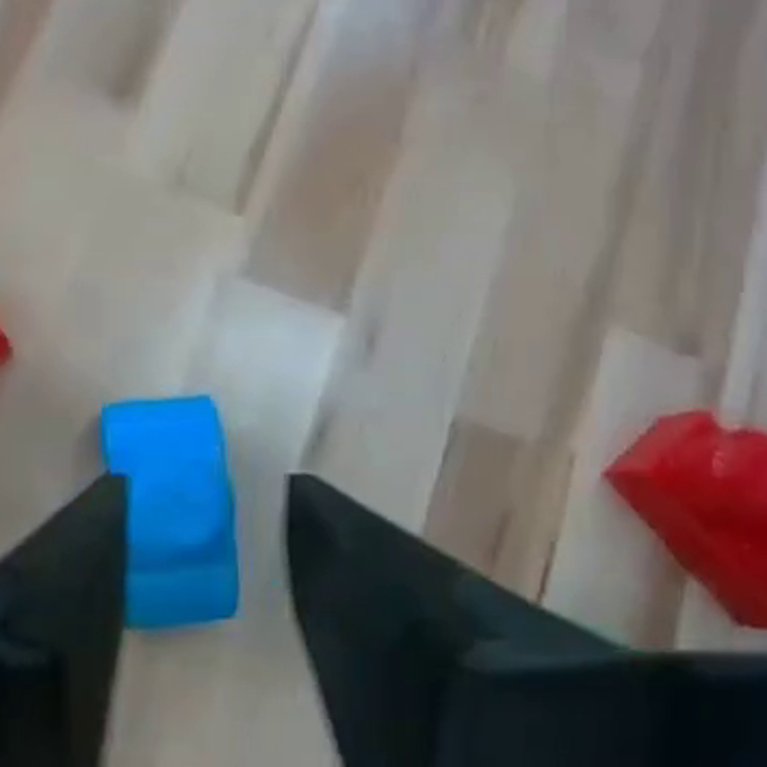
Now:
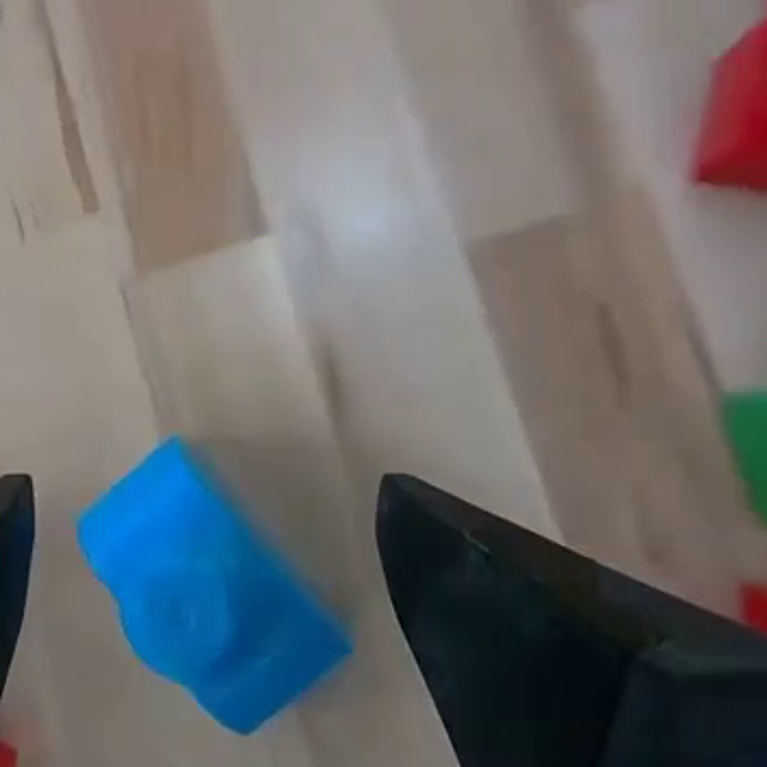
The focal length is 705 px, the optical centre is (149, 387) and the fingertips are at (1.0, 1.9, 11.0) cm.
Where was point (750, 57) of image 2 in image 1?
[680, 428]
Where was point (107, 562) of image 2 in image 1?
[122, 449]
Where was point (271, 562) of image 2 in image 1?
[233, 521]
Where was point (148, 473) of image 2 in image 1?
[179, 408]
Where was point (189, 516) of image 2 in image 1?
[197, 455]
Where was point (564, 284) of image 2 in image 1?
[498, 480]
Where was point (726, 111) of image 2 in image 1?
[648, 450]
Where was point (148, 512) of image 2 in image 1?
[168, 433]
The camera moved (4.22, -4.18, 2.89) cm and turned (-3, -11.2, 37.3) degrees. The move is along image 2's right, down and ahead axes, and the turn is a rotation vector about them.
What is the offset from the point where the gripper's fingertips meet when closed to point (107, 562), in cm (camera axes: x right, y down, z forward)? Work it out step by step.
Same point in image 1: (122, 449)
Lens distortion: small
Without the rotation = (122, 449) rotated by (3, 11.2, -37.3) degrees = (283, 375)
Parallax in y = 375 − 562 = -187 px
Pixels from centre = 375 − 387 = -12 px
Depth = (focal length × move down − pixels from centre × move ahead) / parallax = (705 × (-4.18) − (-12) × 2.89) / (-187) = (-2946.9 − (-34.68)) / (-187) = -2912.22 / (-187) = 15.6 cm
Right of the camera = (x − centre x) × depth / focal length = (107 − 149) × 15.6 / 705 = -0.9 cm
Down from the camera = (y − centre y) × depth / focal length = (562 − 387) × 15.6 / 705 = 3.9 cm
Offset = (right, down, depth) − fingertips = (-0.9, 3.9, 15.6) − (1.0, 1.9, 11.0) = (-1.9, 2.0, 4.6) cm
Would closing now pinch that exact spot? no
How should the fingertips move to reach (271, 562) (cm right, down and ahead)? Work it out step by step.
Same point in image 1: (233, 521)
Lens distortion: small
Without the rotation = (233, 521) rotated by (3, 11.2, -37.3) degrees = (424, 365)
Parallax in y = 365 − 562 = -197 px
Pixels from centre = 365 − 387 = -22 px
Depth = (focal length × move down − pixels from centre × move ahead) / parallax = (705 × (-4.18) − (-22) × 2.89) / (-197) = (-2946.9 − (-63.58)) / (-197) = -2883.32 / (-197) = 14.6 cm
Right of the camera = (x − centre x) × depth / focal length = (271 − 149) × 14.6 / 705 = 2.5 cm
Down from the camera = (y − centre y) × depth / focal length = (562 − 387) × 14.6 / 705 = 3.6 cm
Offset = (right, down, depth) − fingertips = (2.5, 3.6, 14.6) − (1.0, 1.9, 11.0) = (1.5, 1.7, 3.6) cm
Would closing now pinch that exact spot? no
